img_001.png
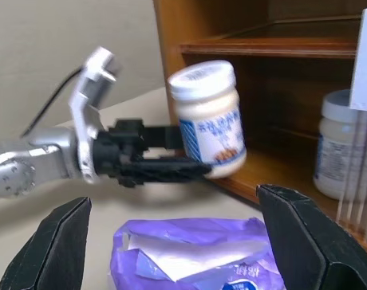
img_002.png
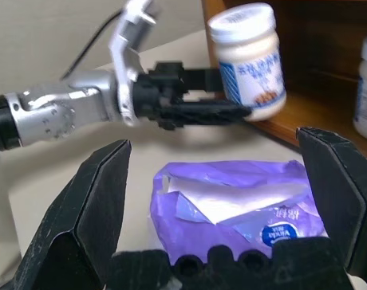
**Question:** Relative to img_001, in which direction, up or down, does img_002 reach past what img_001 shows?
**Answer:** Down.

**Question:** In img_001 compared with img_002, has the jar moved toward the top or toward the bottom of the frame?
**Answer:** Toward the bottom.

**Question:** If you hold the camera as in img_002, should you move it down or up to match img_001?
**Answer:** Up.

